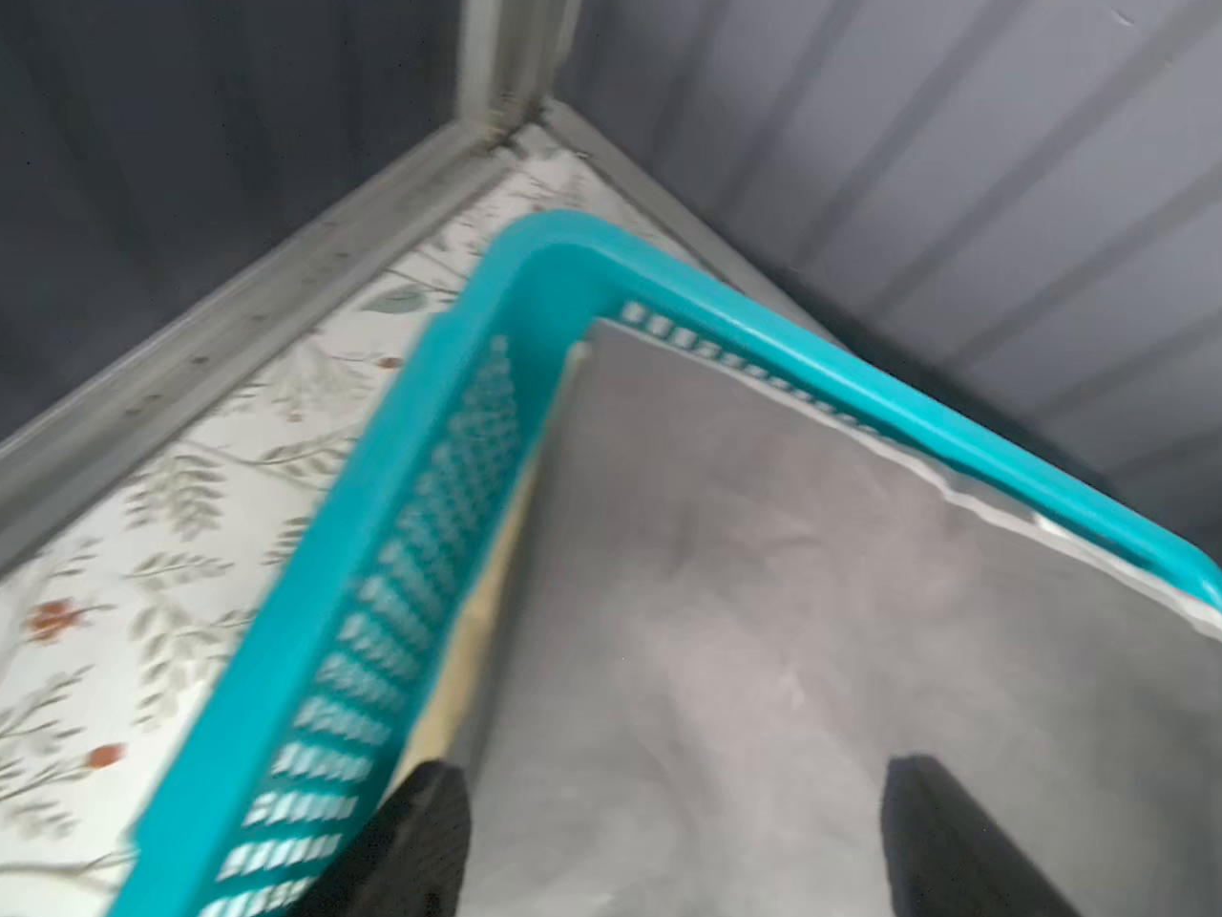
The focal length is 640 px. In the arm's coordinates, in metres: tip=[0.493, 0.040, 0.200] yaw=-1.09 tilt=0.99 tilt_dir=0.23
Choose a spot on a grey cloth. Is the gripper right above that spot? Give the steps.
Grey cloth: at (773, 620)
Where the gripper would land: (497, 781)
Gap right in the picture: about 0.066 m
Gap up in the picture: about 0.042 m
Picture right, in the arm's axes = (cos(yaw), sin(yaw)) = (cos(-1.09), sin(-1.09)) = (0.462, -0.887)
Picture up, in the arm's axes = (-sin(yaw), cos(yaw)) = (0.887, 0.462)
Move = gap right * picture right + gap up * picture up = 0.066 * (0.462, -0.887) + 0.042 * (0.887, 0.462) = (0.068, -0.039) m
New position = tip + move = (0.493, 0.040) + (0.068, -0.039) = (0.561, 0.001) m
Distance to move = sqrt(0.068^2 + (-0.039)^2) = 0.078 m
Lined up (within 0.02 m)? 0.078 >= 0.02, so no
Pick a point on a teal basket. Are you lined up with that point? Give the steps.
Teal basket: at (289, 755)
Where the gripper would land: (497, 781)
Gap right in the picture: about -0.063 m
Gap up in the picture: about 0.006 m
Picture right, in the arm's axes = (cos(yaw), sin(yaw)) = (cos(-1.09), sin(-1.09)) = (0.462, -0.887)
Picture up, in the arm's axes = (-sin(yaw), cos(yaw)) = (0.887, 0.462)
Move = gap right * picture right + gap up * picture up = -0.063 * (0.462, -0.887) + 0.006 * (0.887, 0.462) = (-0.024, 0.059) m
New position = tip + move = (0.493, 0.040) + (-0.024, 0.059) = (0.469, 0.099) m
Distance to move = sqrt((-0.024)^2 + 0.059^2) = 0.064 m
Lined up (within 0.02 m)? 0.064 >= 0.02, so no
